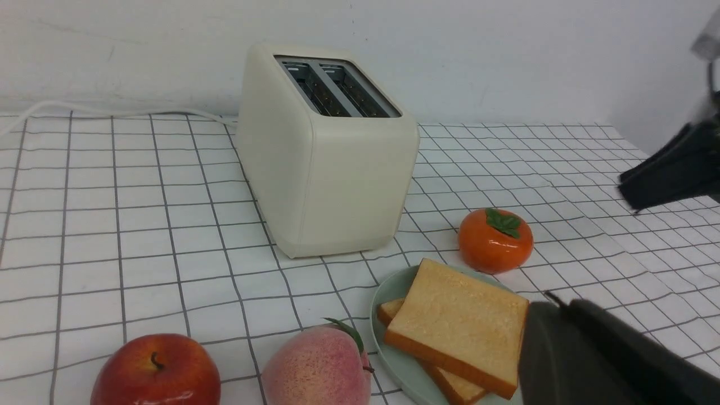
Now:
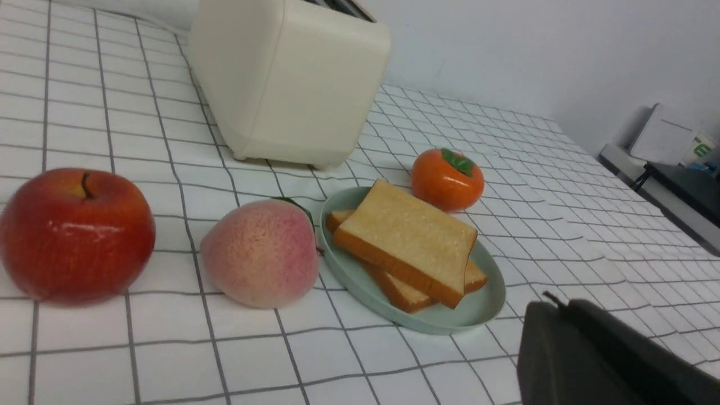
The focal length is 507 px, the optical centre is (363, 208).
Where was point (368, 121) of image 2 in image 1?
[413, 176]
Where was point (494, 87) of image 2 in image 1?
[541, 106]
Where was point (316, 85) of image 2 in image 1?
[352, 187]
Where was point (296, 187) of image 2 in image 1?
[347, 276]
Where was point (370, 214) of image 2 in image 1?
[418, 304]
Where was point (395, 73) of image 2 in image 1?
[436, 113]
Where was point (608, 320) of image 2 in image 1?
on the gripper
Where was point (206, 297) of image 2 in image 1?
out of view
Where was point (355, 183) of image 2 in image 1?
[404, 259]
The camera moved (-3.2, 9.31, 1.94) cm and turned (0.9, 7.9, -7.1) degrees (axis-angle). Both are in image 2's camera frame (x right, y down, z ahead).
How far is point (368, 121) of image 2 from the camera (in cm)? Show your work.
Match in image 1: (413, 176)
Lens distortion: small
Without the rotation = (413, 176) rotated by (-0.9, -7.9, 7.1) degrees = (346, 186)
Parallax in y = 186 - 121 = 65 px
Pixels from centre = 186 - 208 = -22 px
Depth = (focal length * move down - pixels from centre * move ahead) / parallax = (507 * 9.31 - (-22) * 1.94) / 65 = (4720.17 - (-42.68)) / 65 = 4762.85 / 65 = 73.3 cm
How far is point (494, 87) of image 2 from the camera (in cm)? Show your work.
Match in image 1: (541, 106)
Lens distortion: small
Without the rotation = (541, 106) rotated by (-0.9, -7.9, 7.1) degrees = (476, 136)
Parallax in y = 136 - 87 = 49 px
Pixels from centre = 136 - 208 = -72 px
Depth = (focal length * move down - pixels from centre * move ahead) / parallax = (507 * 9.31 - (-72) * 1.94) / 49 = (4720.17 - (-139.68)) / 49 = 4859.85 / 49 = 99.2 cm
